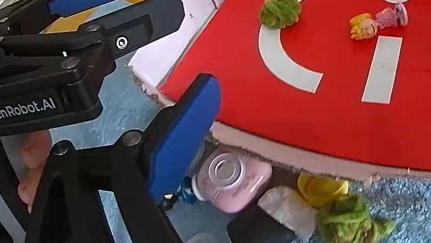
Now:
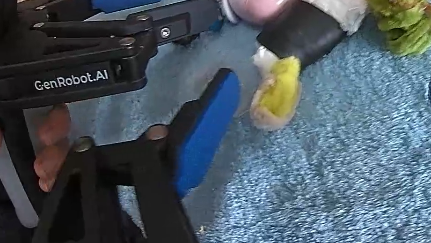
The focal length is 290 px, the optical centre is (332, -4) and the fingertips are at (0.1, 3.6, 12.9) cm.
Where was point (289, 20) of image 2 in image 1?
[252, 224]
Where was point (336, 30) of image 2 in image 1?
[292, 234]
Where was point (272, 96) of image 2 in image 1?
out of view
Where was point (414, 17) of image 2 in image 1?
out of view
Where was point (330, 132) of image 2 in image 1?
out of view
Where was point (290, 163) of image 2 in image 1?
out of view
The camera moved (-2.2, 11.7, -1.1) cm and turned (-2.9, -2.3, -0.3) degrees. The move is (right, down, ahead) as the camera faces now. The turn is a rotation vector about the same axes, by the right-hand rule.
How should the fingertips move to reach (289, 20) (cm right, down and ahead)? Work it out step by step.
Match in image 1: (252, 224)
Lens distortion: too large to triangulate
Estimated depth ≈ 14.8 cm
Right of the camera = (x − centre x) × depth / focal length = (289 − 332) × 14.8 / 290 = -2.2 cm
Down from the camera = (y − centre y) × depth / focal length = (20 − (-4)) × 14.8 / 290 = 1.2 cm
Offset = (right, down, depth) − fingertips = (-2.2, 1.2, 14.8) − (0.1, 3.6, 12.9) = (-2.3, -2.4, 1.9) cm
Between the fingers? no
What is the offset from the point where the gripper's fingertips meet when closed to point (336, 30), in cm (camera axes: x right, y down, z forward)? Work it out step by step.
Match in image 1: (292, 234)
Lens distortion: too large to triangulate
Estimated depth ≈ 14.5 cm
Right of the camera = (x − centre x) × depth / focal length = (336 − 332) × 14.5 / 290 = 0.2 cm
Down from the camera = (y − centre y) × depth / focal length = (30 − (-4)) × 14.5 / 290 = 1.7 cm
Offset = (right, down, depth) − fingertips = (0.2, 1.7, 14.5) − (0.1, 3.6, 12.9) = (0.1, -1.9, 1.6) cm
Between the fingers? no
